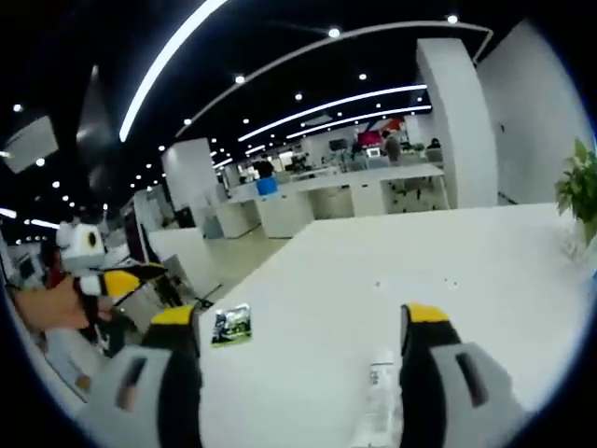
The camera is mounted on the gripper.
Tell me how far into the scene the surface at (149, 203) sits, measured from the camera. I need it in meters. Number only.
4.455

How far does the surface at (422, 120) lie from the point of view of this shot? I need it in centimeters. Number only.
442.3

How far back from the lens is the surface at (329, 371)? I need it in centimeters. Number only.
28.7

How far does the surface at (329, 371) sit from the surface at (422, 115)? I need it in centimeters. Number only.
645.1

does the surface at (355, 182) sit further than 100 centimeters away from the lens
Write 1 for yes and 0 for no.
1

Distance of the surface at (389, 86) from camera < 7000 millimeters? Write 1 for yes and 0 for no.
1

